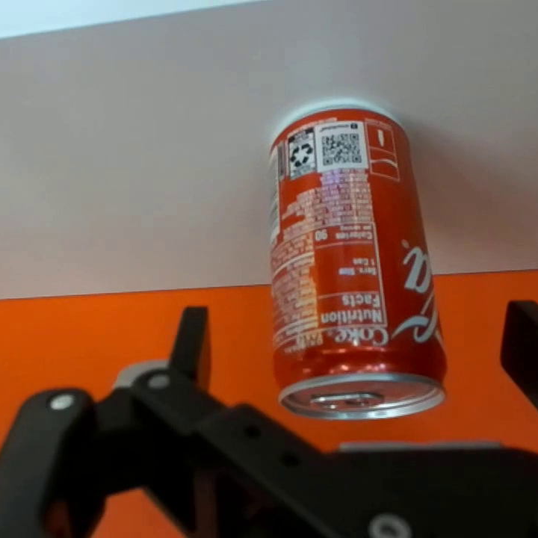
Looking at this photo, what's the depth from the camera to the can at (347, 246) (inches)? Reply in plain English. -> The can at (347, 246) lies at roughly 7 in from the camera.
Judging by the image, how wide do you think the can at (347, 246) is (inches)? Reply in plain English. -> To fit around the can at (347, 246), the fingers should spread 2 in.
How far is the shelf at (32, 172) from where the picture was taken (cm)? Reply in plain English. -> The shelf at (32, 172) sits 26 cm from the camera.
